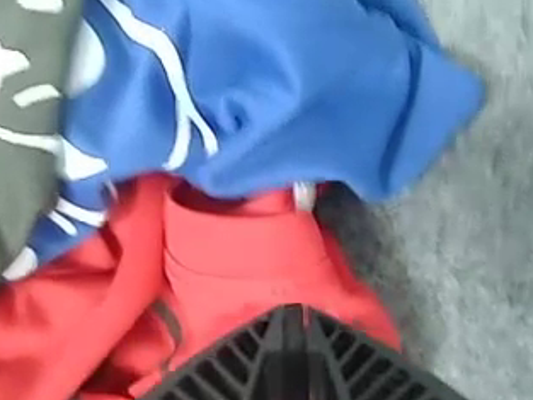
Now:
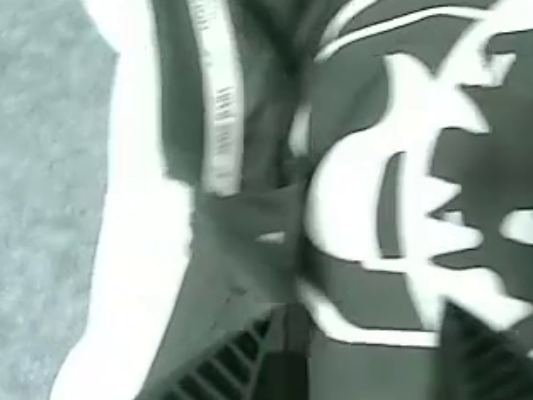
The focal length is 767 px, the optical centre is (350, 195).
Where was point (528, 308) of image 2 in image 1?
[24, 63]
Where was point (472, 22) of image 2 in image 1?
out of view
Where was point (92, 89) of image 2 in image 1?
out of view
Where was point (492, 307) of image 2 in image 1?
out of view
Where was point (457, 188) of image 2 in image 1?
out of view
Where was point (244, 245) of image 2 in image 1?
out of view
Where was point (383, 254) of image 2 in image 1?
out of view
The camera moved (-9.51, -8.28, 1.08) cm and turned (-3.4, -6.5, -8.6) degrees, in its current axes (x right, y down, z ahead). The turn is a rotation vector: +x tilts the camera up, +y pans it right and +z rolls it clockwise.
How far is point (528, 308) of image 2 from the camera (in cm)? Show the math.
In image 1: (24, 63)
Lens distortion: small
Corrected for the turn = (24, 63) rotated by (3.4, 6.5, 8.6) degrees = (144, -18)
Disparity in x = 144 - 528 = -384 px
Pixels from centre = 144 - 350 = -206 px
Depth = (focal length × move right - pixels from centre × move ahead) / disparity = (767 × (-9.51) - (-206) × 1.08) / (-384) = (-7294.17 - (-222.48)) / (-384) = -7071.69 / (-384) = 18.4 cm
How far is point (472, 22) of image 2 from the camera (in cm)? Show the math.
In image 1: out of view, so can't triangulate
Depth by eye ≈ 21.7 cm
